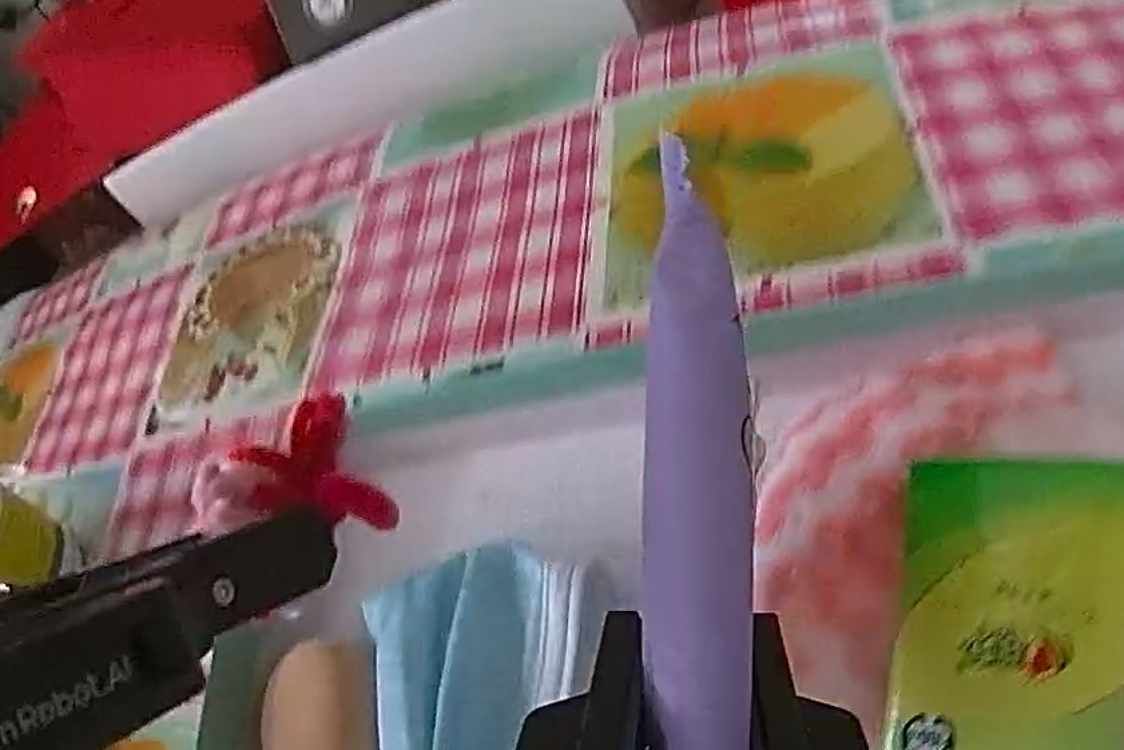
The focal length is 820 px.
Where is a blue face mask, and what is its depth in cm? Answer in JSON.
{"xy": [453, 682], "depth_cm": 18.5}
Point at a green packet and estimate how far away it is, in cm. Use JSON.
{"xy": [1021, 629], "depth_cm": 13.6}
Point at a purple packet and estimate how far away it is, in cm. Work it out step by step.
Pixel: (700, 495)
Edge pixels: (642, 539), (754, 533)
Apparent size = √((754 - 642)² + (539 - 533)²) = 112 px
True size ≈ 1.4 cm
Distance = focal length · true size / apparent size = 820 · 1.4 / 112 = 10.2 cm
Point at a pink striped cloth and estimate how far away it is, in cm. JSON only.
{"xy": [881, 415], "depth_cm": 17.3}
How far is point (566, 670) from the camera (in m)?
0.181
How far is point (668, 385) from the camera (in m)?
0.110
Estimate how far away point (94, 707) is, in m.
0.089
